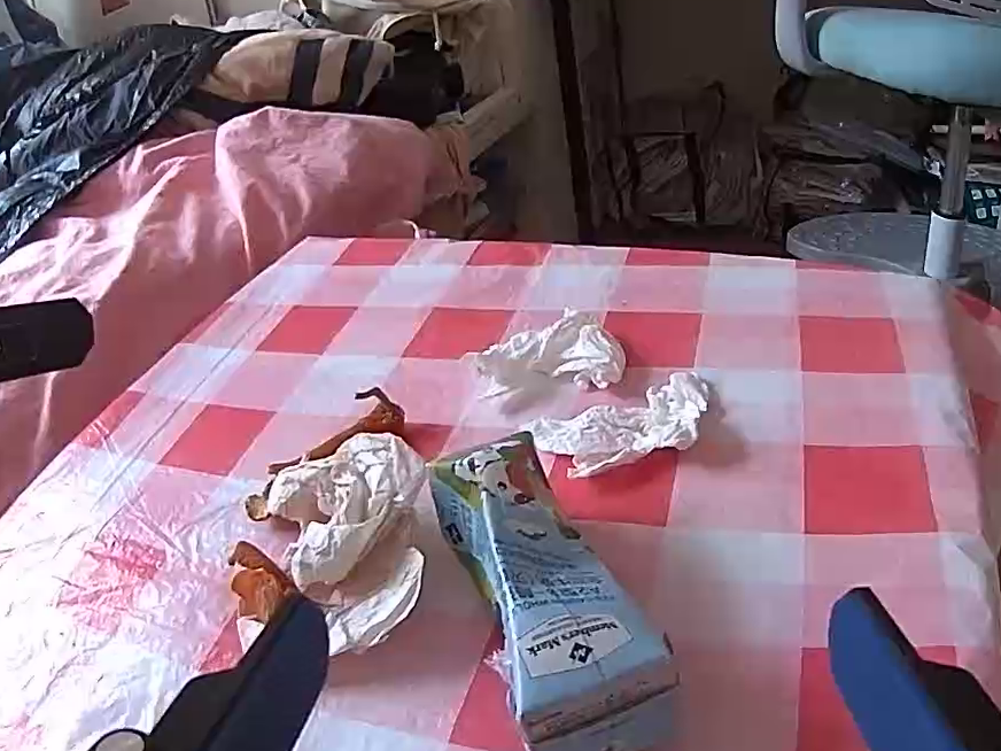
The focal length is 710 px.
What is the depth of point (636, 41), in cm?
149.4
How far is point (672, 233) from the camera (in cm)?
142.8
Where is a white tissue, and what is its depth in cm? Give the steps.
Pixel: (606, 435)
Opposite edges: (557, 453), (709, 400)
Apparent size = √((709 − 557)² + (453 − 400)²) = 161 px
True size ≈ 7.6 cm
Depth = focal length × true size / apparent size = 710 × 7.6 / 161 = 33.5 cm
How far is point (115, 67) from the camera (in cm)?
78.6
